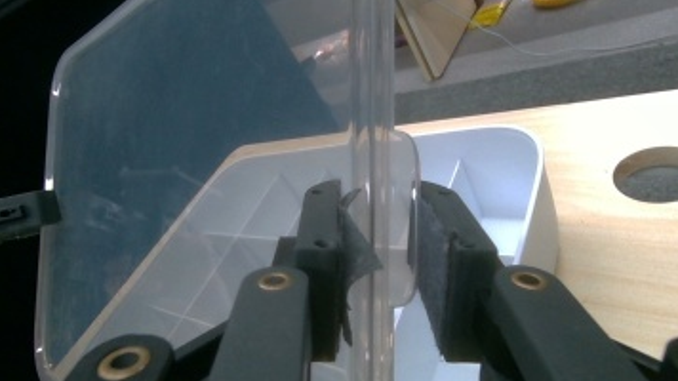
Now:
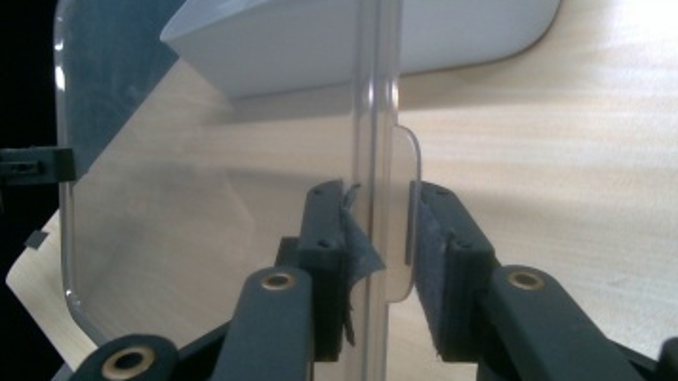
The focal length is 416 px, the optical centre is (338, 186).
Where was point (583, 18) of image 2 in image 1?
out of view
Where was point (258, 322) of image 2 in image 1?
on the gripper
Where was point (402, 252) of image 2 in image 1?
moved
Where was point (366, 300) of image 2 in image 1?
moved
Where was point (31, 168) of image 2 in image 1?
moved
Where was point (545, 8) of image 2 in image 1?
out of view
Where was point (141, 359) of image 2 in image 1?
on the gripper
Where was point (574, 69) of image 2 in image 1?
out of view
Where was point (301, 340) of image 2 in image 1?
on the gripper
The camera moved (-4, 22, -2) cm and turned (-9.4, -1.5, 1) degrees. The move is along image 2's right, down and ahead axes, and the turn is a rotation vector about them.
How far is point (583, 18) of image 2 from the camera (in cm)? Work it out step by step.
Same point in image 1: out of view, so can't triangulate
Depth by eye ≈ 21.4 cm
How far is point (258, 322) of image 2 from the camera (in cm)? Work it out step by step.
Same point in image 1: it moves with the camera, so can't triangulate
Depth by eye ≈ 6.0 cm
